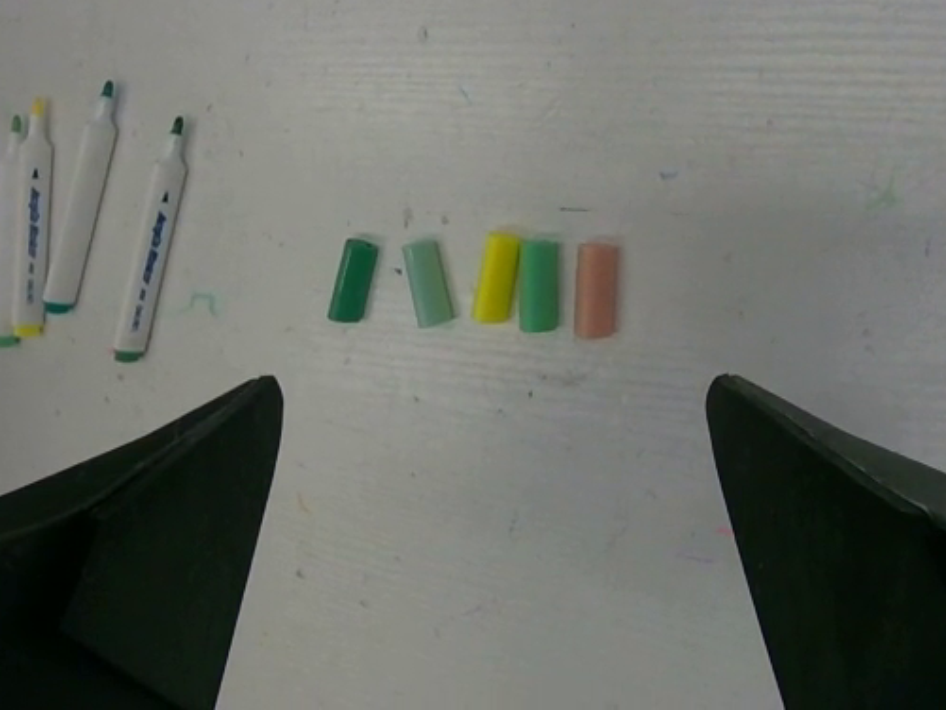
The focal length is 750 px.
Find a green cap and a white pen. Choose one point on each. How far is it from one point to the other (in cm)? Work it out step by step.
Green cap: at (537, 255), depth ~ 24.7 cm
White pen: at (168, 176), depth ~ 30.5 cm
Offset in the image plane ~ 15.3 cm
Depth offset = 30.5 - 24.7 = 5.8 cm
Straight-line distance = sqrt(offset in the image plane**2 + depth offset**2) = sqrt(15.3**2 + 5.8**2) = 16.4 cm
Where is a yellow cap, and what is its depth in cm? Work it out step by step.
Pixel: (499, 261)
Opposite edges: (490, 321), (503, 233)
Size in pixels = sqrt((503 - 490)**2 + (321 - 233)**2) = 89 px
Real size ~ 3.0 cm
Distance = focal length * real size / size in pixels = 750 * 3.0 / 89 = 25.3 cm
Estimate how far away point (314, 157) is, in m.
0.285
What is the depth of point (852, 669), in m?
0.090
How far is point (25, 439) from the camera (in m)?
0.373
